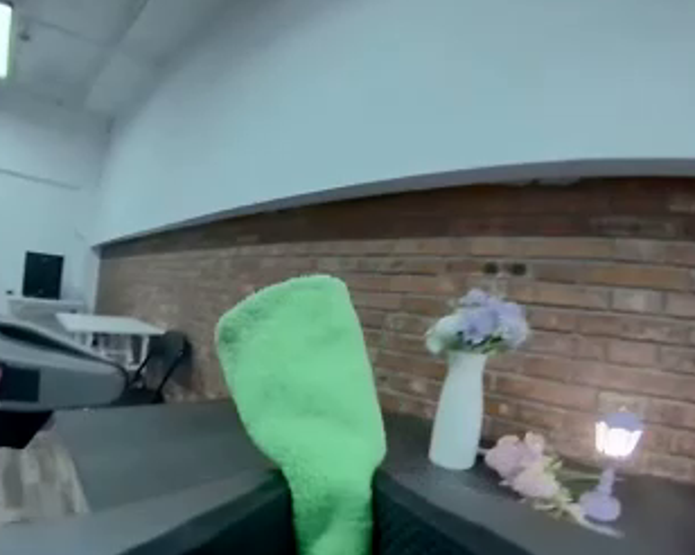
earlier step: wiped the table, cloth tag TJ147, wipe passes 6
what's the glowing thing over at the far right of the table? it's a small lantern-style lamp that's switched on.
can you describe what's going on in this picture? a gripper is holding up a fuzzy green cloth over a dark tabletop. to the right there's a white vase of flowers, some pink flowers lying down and a small lit lamp, all in front of a brick wall. a white table and a dark chair can be seen in the background on the left.
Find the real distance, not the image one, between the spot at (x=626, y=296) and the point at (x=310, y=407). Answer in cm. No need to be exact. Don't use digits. eighty-five centimetres
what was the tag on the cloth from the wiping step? the cloth tag was TJ147.
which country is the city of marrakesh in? morocco
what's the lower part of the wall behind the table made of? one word brick
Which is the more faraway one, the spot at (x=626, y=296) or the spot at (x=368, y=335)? the spot at (x=368, y=335)
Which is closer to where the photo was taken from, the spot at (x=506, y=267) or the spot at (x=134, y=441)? the spot at (x=134, y=441)
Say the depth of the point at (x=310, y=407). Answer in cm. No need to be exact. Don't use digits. ten centimetres
